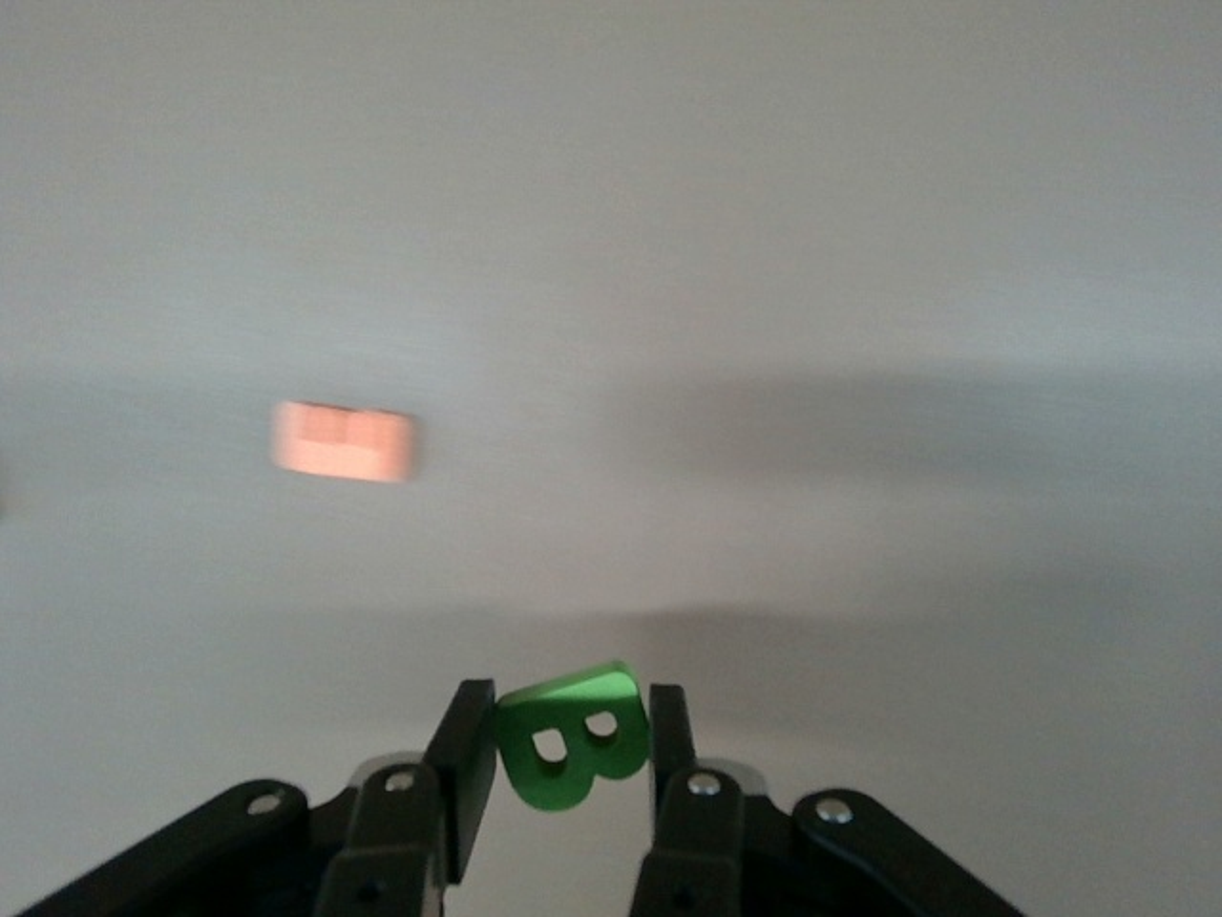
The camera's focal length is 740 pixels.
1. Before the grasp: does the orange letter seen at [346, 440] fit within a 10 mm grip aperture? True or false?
False
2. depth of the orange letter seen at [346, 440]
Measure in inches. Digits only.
8.3
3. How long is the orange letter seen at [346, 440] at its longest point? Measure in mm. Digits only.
44
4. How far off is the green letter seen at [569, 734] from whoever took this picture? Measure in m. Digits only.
0.155
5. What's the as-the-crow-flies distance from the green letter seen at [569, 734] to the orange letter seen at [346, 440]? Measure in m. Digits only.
0.108
